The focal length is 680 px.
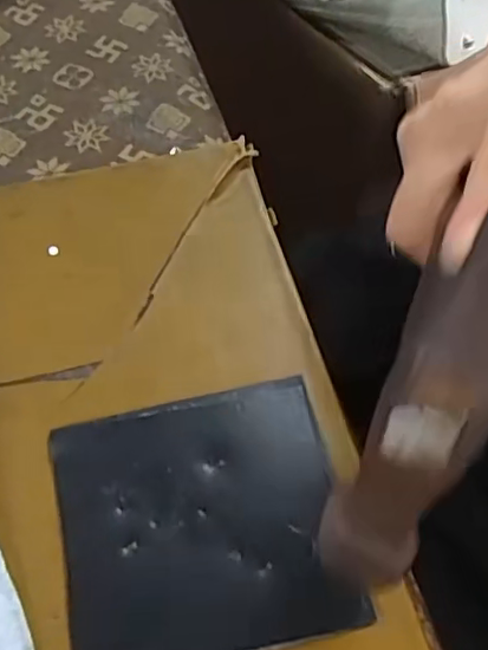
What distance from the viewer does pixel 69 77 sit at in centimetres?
40.1

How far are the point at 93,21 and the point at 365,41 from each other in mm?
362

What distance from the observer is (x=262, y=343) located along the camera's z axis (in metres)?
0.308

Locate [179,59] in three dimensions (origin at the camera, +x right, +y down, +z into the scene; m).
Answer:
(-0.040, -0.166, 0.413)

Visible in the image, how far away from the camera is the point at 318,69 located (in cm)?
71.9

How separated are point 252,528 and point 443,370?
0.141 m

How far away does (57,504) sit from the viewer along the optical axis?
0.890 feet

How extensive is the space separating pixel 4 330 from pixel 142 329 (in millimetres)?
64

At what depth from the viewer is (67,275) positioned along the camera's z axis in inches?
12.79

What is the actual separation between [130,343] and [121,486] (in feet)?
0.215

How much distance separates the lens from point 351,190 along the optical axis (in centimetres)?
76.2

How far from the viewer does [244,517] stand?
27.0 cm

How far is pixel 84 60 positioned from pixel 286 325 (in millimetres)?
223

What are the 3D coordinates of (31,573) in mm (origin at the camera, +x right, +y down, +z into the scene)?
(-79, 92, 258)

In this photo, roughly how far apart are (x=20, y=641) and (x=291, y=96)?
63.7 cm

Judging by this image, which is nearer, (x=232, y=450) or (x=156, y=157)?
(x=232, y=450)

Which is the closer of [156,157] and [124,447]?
[124,447]

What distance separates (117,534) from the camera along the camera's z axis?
26.5 centimetres

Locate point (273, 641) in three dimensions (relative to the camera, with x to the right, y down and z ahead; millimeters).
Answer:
(11, 112, 250)

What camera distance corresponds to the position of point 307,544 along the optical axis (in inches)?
10.38
